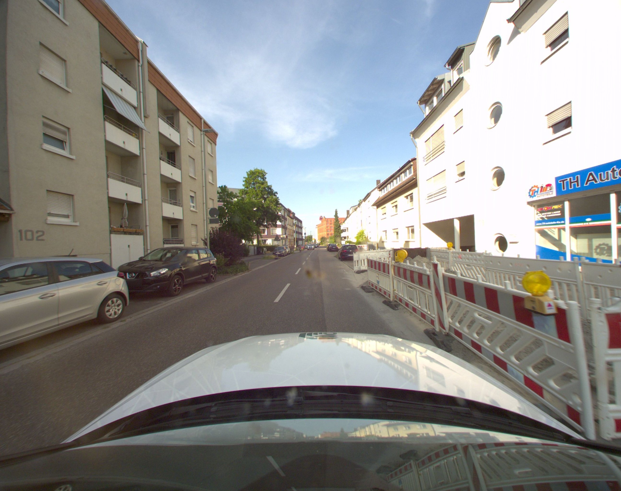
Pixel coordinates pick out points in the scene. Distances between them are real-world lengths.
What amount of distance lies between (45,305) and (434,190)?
57.9ft

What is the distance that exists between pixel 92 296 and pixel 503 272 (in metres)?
8.67

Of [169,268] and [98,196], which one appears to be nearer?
[169,268]

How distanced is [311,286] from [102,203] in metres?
10.9

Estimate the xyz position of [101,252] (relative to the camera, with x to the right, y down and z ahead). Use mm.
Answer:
(-10013, 372, 10924)

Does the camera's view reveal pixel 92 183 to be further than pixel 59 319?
Yes

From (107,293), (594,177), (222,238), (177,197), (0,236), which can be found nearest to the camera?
(107,293)

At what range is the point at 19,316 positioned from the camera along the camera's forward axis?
11.4 feet

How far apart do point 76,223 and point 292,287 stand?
9.68m

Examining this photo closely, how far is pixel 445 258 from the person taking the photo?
27.2 feet

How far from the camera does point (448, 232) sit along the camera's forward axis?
700 inches

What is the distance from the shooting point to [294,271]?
13.7 meters

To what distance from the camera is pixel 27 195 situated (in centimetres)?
821

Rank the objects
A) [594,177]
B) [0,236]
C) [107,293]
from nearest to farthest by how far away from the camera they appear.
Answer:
[107,293] → [594,177] → [0,236]

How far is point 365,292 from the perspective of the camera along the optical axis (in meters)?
7.32

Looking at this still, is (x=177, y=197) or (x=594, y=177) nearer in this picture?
(x=594, y=177)

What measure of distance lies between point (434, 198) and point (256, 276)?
1245 centimetres

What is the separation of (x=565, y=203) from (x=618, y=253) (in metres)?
2.26

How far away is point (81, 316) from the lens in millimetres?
4395

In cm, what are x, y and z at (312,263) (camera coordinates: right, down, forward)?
(-17, 154, 1838)

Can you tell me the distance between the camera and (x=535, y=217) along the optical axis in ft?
28.0

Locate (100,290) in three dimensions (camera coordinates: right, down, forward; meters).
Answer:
(-4.43, 0.95, 4.80)

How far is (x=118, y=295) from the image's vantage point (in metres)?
5.20
